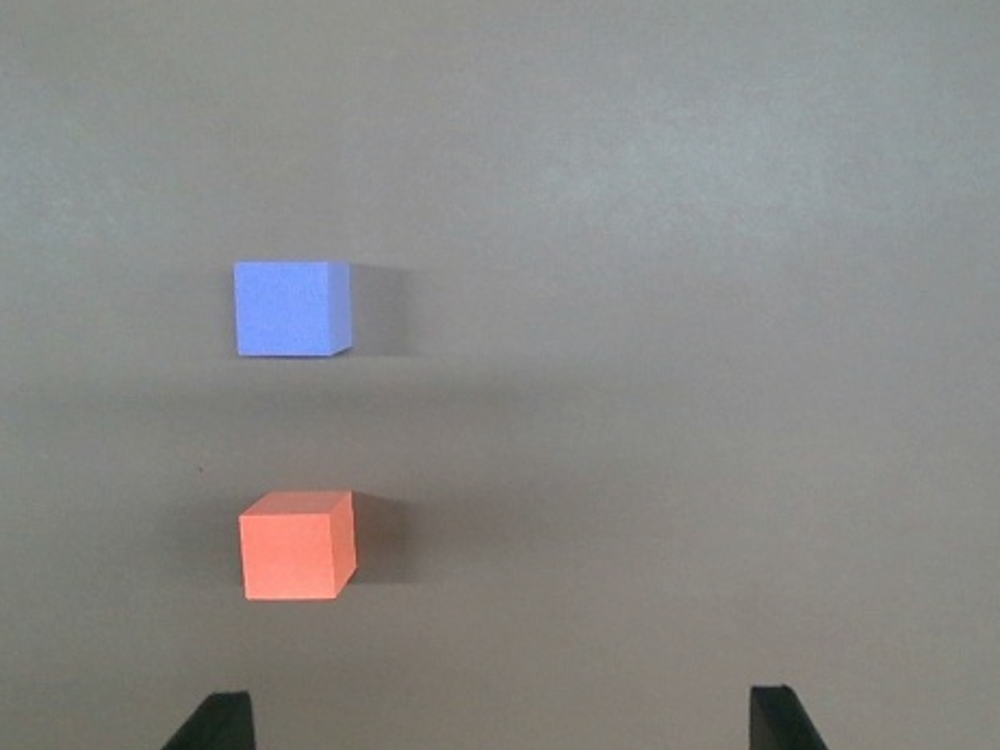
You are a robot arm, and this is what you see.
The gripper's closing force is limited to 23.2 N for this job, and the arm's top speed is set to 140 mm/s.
The gripper must shift which way to line up with the purple block at (291,306), left or right? left
How far from the camera would you say the orange block at (296,542) is in centimeters? Number only. 56.2
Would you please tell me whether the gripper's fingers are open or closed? Open, spread wide apart
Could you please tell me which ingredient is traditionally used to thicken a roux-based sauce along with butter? Wheat flour
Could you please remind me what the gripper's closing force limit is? The gripper's closing force is limited to 23.2 N.
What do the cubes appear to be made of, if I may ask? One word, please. Foam
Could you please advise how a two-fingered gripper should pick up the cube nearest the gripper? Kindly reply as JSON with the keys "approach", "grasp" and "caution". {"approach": "come straight down from above, centred over the cube", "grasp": "close the fingers on two opposite side faces", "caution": "avoid knocking the other cube nearby"}
